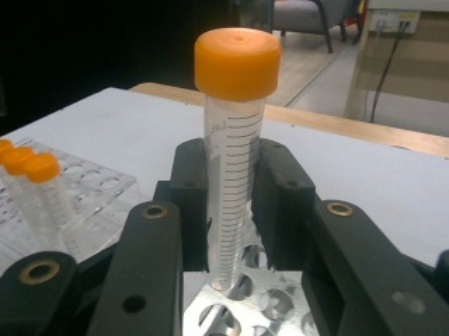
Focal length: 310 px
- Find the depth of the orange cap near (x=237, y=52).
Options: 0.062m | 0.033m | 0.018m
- 0.062m
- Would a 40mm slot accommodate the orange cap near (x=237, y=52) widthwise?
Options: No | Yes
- Yes
